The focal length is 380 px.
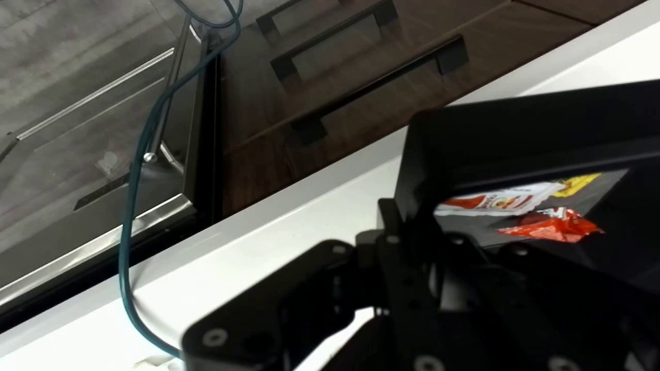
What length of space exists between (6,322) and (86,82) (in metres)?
0.882

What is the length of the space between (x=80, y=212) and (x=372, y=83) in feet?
1.255

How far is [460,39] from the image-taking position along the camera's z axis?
1.401 ft

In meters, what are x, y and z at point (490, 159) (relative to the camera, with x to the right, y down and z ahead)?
(0.052, -0.009, 0.125)

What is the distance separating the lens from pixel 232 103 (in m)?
0.651

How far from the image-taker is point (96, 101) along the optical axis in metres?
0.931

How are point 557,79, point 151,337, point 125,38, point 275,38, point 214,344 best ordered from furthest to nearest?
point 125,38, point 275,38, point 151,337, point 557,79, point 214,344

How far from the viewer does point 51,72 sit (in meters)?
1.052

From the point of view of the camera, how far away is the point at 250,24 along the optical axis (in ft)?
3.293

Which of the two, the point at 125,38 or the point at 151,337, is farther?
the point at 125,38

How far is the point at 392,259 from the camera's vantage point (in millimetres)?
114

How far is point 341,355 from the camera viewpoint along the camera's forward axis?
0.272 feet

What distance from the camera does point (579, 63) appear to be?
34.6 centimetres

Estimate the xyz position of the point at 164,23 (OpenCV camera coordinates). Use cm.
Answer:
(-46.7, -45.5, 105.1)

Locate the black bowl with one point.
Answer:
[537,128]

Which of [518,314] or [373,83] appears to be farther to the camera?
[373,83]

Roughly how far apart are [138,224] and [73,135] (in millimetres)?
608

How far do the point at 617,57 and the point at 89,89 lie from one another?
3.438ft
